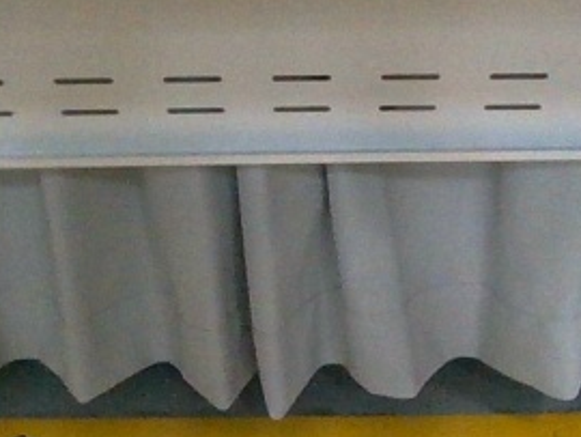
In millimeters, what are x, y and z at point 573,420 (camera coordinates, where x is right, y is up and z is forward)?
(307, -220, 921)

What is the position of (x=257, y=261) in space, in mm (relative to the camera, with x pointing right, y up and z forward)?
(-32, -41, 814)

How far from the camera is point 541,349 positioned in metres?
0.86

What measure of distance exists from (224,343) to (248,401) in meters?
0.12

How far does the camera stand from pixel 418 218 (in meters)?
0.88

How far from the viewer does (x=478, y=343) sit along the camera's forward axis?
89.7 centimetres

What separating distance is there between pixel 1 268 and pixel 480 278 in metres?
0.51

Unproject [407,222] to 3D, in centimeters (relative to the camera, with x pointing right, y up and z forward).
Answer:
(12.0, -0.5, 88.2)

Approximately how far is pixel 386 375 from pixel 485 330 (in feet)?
0.40

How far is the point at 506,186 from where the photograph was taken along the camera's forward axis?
828 millimetres

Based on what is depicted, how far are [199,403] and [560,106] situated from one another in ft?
1.63

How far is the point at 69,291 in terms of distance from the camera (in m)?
0.84

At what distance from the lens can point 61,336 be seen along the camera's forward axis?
0.92 metres

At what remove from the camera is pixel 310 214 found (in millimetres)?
832

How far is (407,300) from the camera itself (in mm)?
905

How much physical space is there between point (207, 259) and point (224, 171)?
9.0cm

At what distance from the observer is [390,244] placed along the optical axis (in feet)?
2.88
